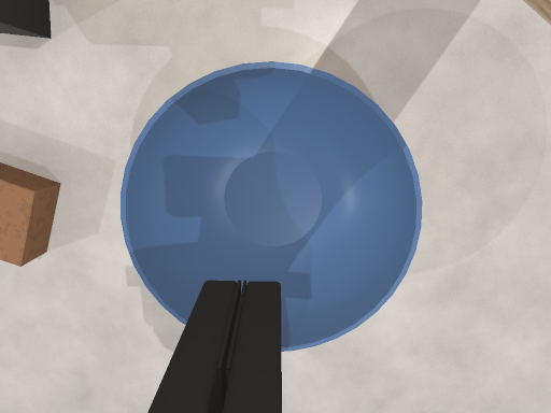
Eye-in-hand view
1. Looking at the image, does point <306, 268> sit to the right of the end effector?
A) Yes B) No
A
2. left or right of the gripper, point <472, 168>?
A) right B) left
A
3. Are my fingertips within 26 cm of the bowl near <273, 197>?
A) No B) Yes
B
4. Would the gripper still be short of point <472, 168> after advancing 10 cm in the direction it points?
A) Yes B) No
A
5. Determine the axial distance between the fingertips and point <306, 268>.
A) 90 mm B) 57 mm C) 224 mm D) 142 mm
D
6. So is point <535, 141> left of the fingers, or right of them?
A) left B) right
B
